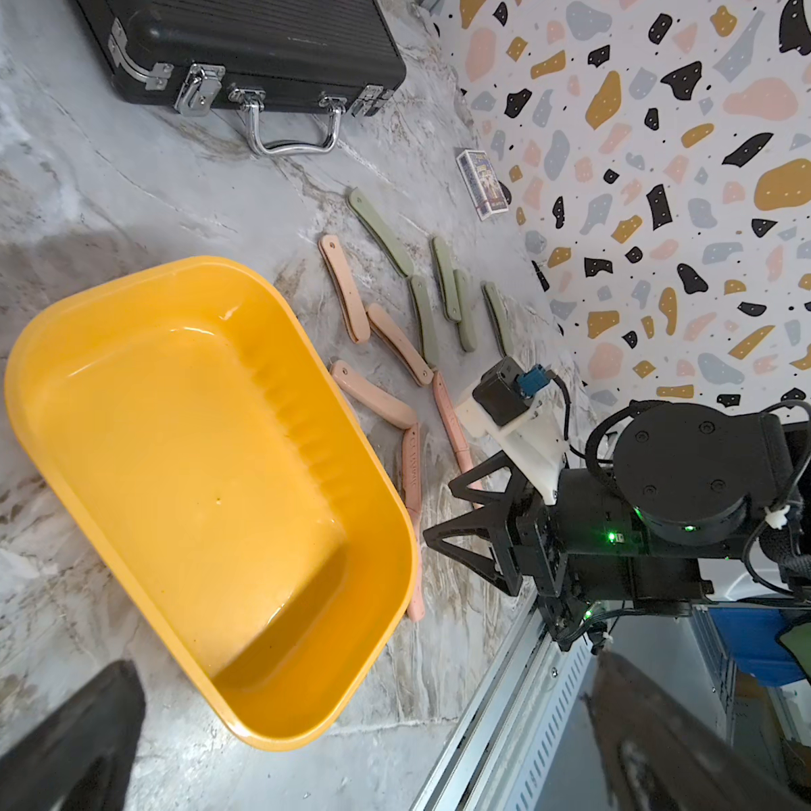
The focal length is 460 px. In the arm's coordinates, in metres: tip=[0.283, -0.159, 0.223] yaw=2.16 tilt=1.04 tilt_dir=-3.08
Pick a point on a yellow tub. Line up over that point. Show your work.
Yellow tub: at (186, 426)
Where the gripper would land: (112, 638)
Gap right in the image: about 0.021 m
Gap up in the image: about 0.116 m
Image right, in the arm's axes = (cos(yaw), sin(yaw)) = (cos(2.16), sin(2.16)) = (-0.556, 0.831)
Image up, in the arm's axes = (-sin(yaw), cos(yaw)) = (-0.831, -0.556)
Move = gap right * image right + gap up * image up = 0.021 * (-0.556, 0.831) + 0.116 * (-0.831, -0.556) = (-0.108, -0.047) m
Target = tip + move = (0.283, -0.159) + (-0.108, -0.047) = (0.175, -0.206) m
Distance to move = sqrt((-0.108)^2 + (-0.047)^2) = 0.118 m
Lined up already (within 0.02 m)? 0.118 >= 0.02, so no
